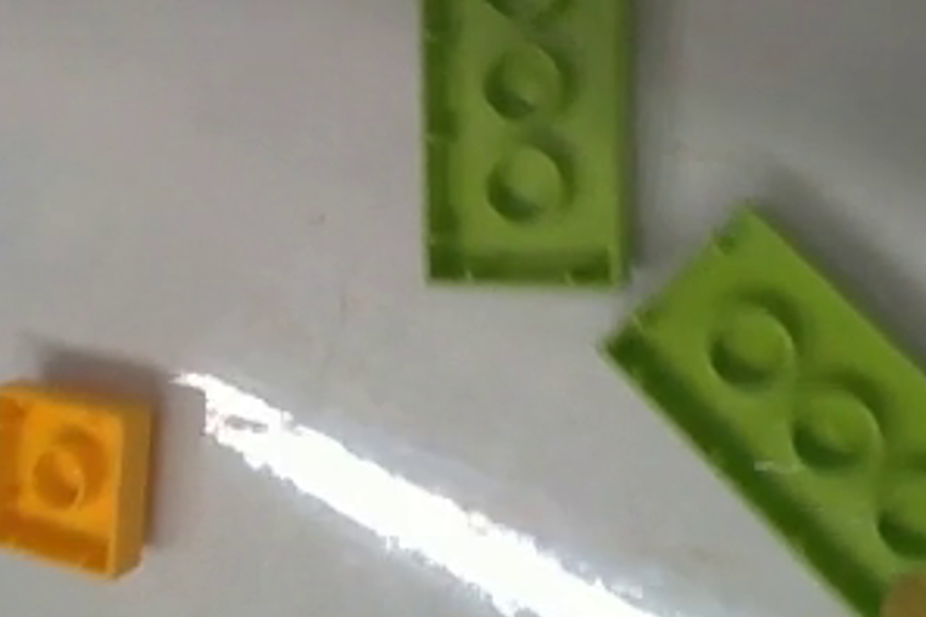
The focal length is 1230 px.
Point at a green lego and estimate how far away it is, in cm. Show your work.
Position in the image: (874, 475)
Endpoints: (770, 524), (920, 374)
Span in pixels = √((920 − 770)² + (524 − 374)²) = 212 px
Physical span ≈ 3.0 cm
Distance from the camera = focal length × physical span ÷ span in pixels = 1230 × 3.0 ÷ 212 = 17.4 cm
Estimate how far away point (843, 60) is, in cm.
18.1
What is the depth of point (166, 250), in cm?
23.3
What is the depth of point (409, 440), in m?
0.213
